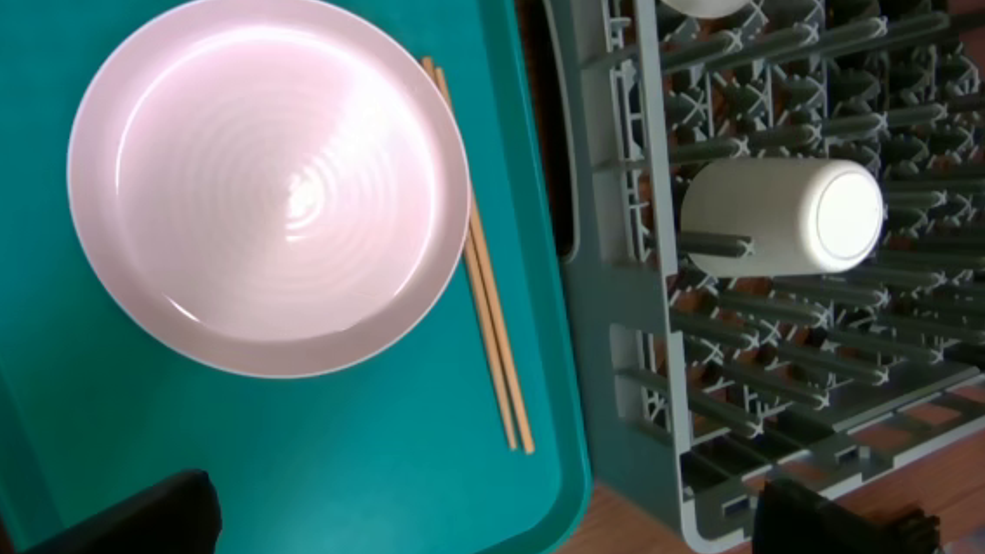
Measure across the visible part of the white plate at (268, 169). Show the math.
Real span ≈ 18.6 cm
Edge pixels: (68, 184), (468, 184)
Span in pixels = 468 − 68 = 400 px
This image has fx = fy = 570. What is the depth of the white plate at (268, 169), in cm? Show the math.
Distance = focal length × real span / span in pixels = 570 × 18.6 / 400 = 26.5 cm
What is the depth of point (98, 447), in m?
0.28
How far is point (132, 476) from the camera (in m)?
0.29
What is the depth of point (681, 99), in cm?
35.8
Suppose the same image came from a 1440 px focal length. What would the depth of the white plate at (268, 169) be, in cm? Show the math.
Distance = focal length × real span / span in pixels = 1440 × 18.6 / 400 = 67.0 cm
